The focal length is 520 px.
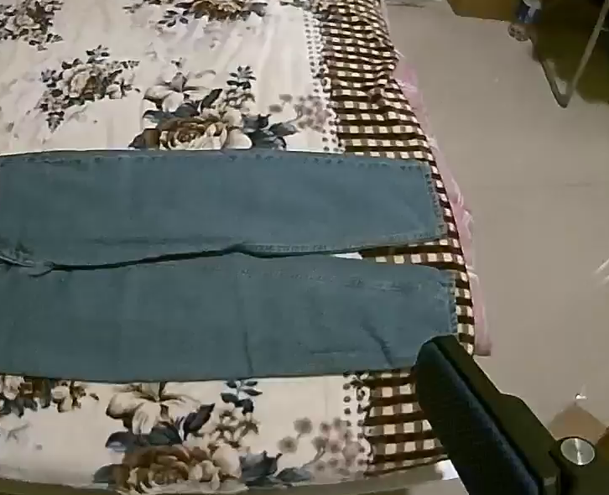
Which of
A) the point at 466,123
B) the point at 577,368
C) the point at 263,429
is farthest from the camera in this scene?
the point at 466,123

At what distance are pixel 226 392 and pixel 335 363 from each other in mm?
160

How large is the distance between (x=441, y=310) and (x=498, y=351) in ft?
1.994

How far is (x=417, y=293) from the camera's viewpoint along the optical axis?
30.96 inches

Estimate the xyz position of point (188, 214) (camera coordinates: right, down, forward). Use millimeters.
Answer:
(-182, -52, 789)

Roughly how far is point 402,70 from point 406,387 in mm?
653

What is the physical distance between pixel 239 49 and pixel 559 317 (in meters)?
1.120

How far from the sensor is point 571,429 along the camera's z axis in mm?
1065

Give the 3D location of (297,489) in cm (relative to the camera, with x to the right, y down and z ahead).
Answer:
(0.4, 38.0, 74.4)

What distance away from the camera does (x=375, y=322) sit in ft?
2.503

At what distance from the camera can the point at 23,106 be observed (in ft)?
2.819

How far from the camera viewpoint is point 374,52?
1.027m

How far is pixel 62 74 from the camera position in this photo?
2.992ft

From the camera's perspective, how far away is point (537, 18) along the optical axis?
1.866 metres

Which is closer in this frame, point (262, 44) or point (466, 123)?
point (262, 44)

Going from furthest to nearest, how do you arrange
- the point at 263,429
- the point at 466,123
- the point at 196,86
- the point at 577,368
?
the point at 466,123, the point at 577,368, the point at 196,86, the point at 263,429

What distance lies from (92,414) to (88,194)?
36.0 centimetres

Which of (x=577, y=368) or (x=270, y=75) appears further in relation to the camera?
(x=577, y=368)

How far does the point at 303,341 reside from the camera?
2.433ft

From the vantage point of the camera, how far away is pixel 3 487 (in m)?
0.670

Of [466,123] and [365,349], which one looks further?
[466,123]

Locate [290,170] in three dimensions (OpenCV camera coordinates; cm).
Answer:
(-2.2, -12.7, 84.6)

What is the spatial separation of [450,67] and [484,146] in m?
0.383
